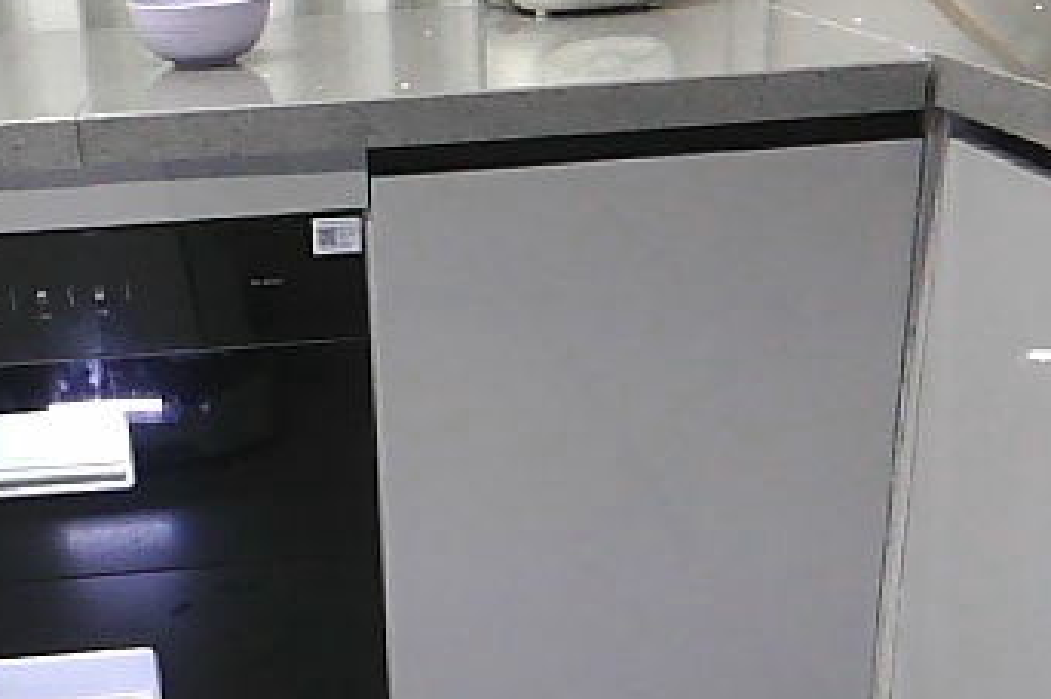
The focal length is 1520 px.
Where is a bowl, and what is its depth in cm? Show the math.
Location: (203, 26)
Edges: (136, 29), (261, 29)
Apparent size = 261 - 136 = 125 px
True size ~ 11.3 cm
Distance = focal length * true size / apparent size = 1520 * 11.3 / 125 = 137.4 cm
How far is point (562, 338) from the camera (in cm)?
129.6
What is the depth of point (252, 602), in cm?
138.3
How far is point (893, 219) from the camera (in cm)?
127.2
